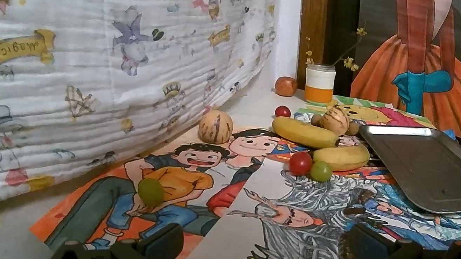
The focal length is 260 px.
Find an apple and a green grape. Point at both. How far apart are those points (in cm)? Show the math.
Apple: pixel (286, 86), depth ≈ 72.4 cm
Green grape: pixel (320, 170), depth ≈ 29.8 cm
Difference in the image plane ≈ 22.7 cm
Depth difference = 72.4 - 29.8 = 42.6 cm
Straight-line distance = sqrt(difference in the image plane^2 + depth difference^2) = sqrt(22.7^2 + 42.6^2) = 48.3 cm
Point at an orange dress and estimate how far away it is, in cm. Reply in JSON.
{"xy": [424, 36], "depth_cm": 76.3}
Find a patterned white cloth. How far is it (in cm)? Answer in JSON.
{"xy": [106, 42], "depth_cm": 19.6}
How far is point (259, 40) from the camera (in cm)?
51.9
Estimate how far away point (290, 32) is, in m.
0.733
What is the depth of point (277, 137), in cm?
43.4
